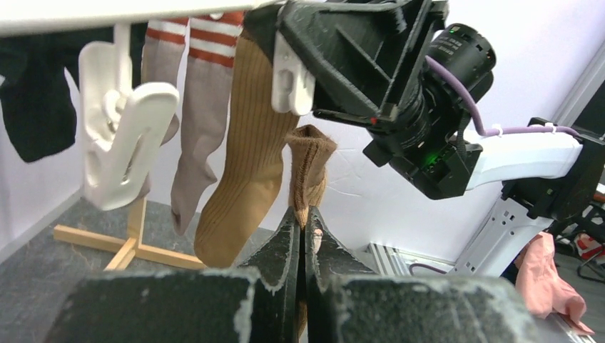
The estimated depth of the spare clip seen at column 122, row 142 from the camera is nine centimetres.
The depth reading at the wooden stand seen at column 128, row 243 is fifty-four centimetres.
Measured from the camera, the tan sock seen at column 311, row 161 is twelve centimetres away.
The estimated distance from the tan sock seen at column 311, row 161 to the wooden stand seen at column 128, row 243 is fifty-five centimetres.
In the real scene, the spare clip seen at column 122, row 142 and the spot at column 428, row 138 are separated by twenty-six centimetres, point to point.
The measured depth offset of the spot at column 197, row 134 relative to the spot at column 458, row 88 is eight centimetres.
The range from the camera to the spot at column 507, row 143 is thirty-five centimetres.
